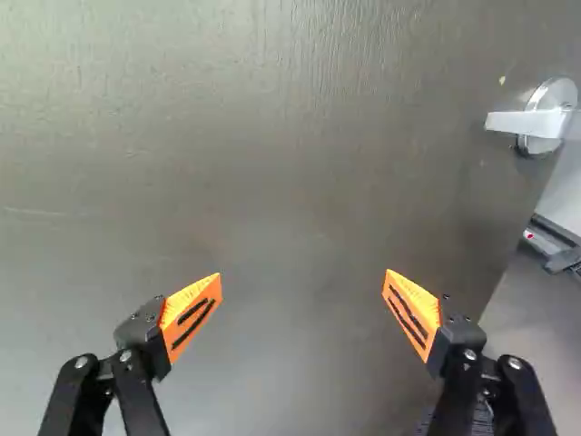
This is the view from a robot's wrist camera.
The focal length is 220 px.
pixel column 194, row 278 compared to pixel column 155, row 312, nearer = pixel column 155, row 312
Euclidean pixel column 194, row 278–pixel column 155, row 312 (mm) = 94
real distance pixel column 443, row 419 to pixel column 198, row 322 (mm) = 146
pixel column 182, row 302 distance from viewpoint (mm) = 134
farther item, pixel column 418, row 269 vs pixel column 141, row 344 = pixel column 418, row 269
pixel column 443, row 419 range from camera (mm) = 78
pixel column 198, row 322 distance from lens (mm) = 153
